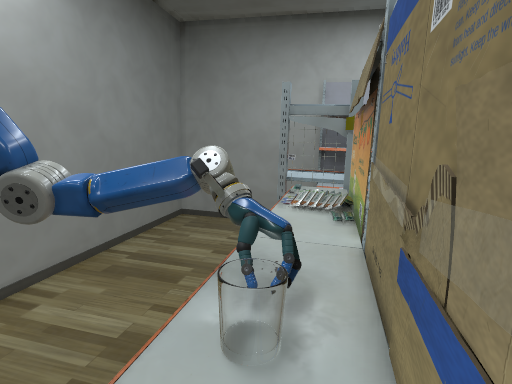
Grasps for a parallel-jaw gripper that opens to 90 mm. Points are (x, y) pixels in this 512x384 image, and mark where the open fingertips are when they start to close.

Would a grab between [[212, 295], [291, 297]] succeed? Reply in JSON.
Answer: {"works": true}

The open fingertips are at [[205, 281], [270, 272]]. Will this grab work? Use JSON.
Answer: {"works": false, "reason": "slips"}

